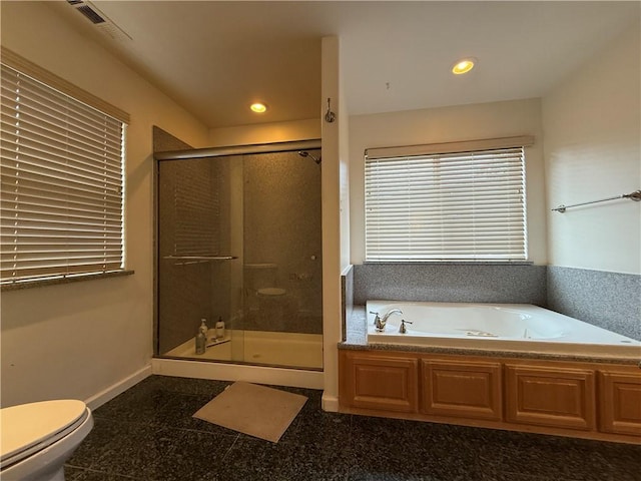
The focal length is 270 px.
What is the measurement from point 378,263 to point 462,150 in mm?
1330

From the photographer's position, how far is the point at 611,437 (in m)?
1.47

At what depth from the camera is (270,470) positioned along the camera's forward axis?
1.30 metres

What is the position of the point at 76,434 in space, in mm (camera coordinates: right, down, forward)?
(-922, 733, 1009)

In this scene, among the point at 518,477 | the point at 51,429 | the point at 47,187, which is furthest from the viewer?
the point at 47,187

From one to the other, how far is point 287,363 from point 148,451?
3.44 ft

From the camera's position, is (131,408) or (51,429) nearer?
(51,429)

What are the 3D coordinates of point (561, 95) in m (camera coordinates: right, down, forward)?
(2.00, -1.20, 2.21)

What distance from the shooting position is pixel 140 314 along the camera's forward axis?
7.12 feet

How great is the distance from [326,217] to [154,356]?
1.93 m

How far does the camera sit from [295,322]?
8.71ft

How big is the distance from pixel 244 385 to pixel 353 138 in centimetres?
247

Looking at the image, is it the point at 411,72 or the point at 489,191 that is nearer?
the point at 411,72

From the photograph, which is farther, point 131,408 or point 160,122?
point 160,122

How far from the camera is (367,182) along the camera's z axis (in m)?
2.75

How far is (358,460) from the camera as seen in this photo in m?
1.37

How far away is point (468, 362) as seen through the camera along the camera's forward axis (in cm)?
162

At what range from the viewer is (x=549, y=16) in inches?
62.2

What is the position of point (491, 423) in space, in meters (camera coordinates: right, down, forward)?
(1.02, 1.09, 1.60)

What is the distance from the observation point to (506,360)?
5.20 ft

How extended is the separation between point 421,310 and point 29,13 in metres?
3.24

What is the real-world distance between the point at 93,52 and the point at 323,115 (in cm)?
159

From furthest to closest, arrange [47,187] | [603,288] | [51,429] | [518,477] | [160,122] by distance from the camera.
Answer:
[160,122], [603,288], [47,187], [518,477], [51,429]
